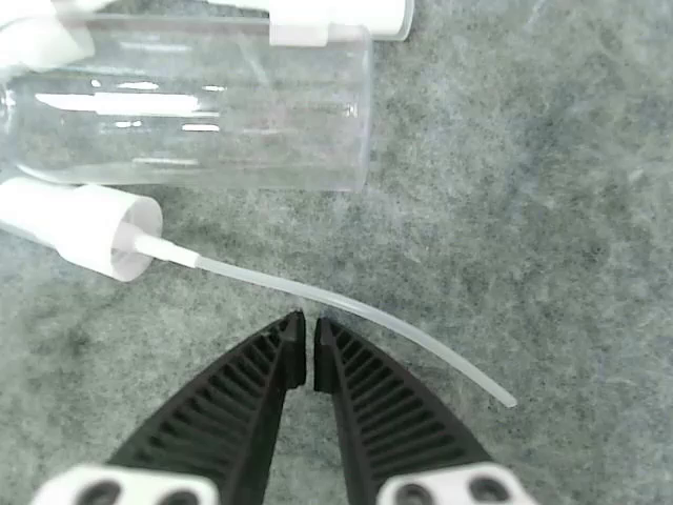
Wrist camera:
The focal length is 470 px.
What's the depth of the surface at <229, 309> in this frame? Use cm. 13.8cm
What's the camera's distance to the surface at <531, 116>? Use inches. 5.7in
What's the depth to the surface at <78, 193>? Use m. 0.127m
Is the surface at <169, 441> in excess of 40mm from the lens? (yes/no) Yes
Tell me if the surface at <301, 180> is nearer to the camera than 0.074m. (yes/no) No
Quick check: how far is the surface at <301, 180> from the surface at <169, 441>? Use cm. 8.2cm
